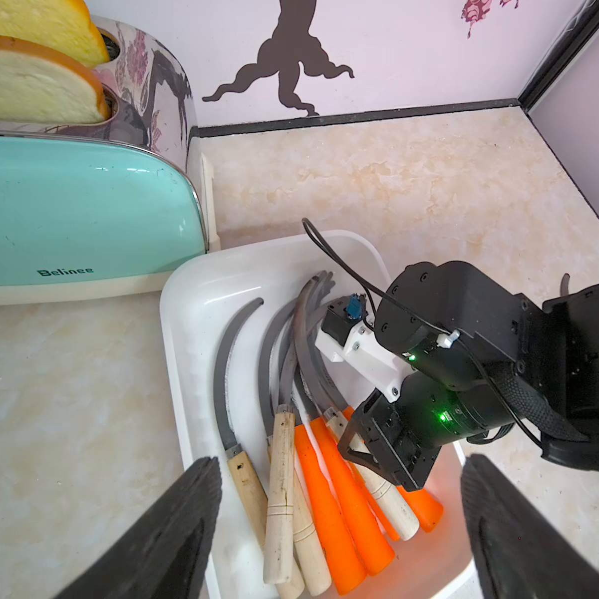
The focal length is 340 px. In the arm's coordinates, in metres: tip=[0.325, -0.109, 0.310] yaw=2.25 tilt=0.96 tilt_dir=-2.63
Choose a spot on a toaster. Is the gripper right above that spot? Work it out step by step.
Toaster: pixel (9, 213)
Spot straight below the gripper: (273, 470)
Gap right in the image ≈ -0.212 m
Gap up in the image ≈ 0.157 m
Image right, in the arm's axes = (cos(yaw), sin(yaw)) = (cos(2.25), sin(2.25)) = (-0.628, 0.778)
Image up, in the arm's axes = (-sin(yaw), cos(yaw)) = (-0.778, -0.628)
Move = gap right × image right + gap up × image up = -0.212 × (-0.628, 0.778) + 0.157 × (-0.778, -0.628) = (0.011, -0.264) m
New position = tip + move = (0.325, -0.109) + (0.011, -0.264) = (0.336, -0.373) m
Distance to move = √(0.011² + (-0.264)²) = 0.264 m
Lined up (within 0.02 m)? 0.264 ≥ 0.02, so no
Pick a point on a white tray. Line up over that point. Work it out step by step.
White tray: pixel (222, 279)
Spot straight below the gripper: (273, 470)
Gap right in the image ≈ -0.073 m
Gap up in the image ≈ 0.181 m
Image right, in the arm's axes = (cos(yaw), sin(yaw)) = (cos(2.25), sin(2.25)) = (-0.628, 0.778)
Image up, in the arm's axes = (-sin(yaw), cos(yaw)) = (-0.778, -0.628)
Move = gap right × image right + gap up × image up = -0.073 × (-0.628, 0.778) + 0.181 × (-0.778, -0.628) = (-0.095, -0.170) m
New position = tip + move = (0.325, -0.109) + (-0.095, -0.170) = (0.230, -0.279) m
Distance to move = √((-0.095)² + (-0.170)²) = 0.195 m
Lined up already (within 0.02 m)? 0.195 ≥ 0.02, so no
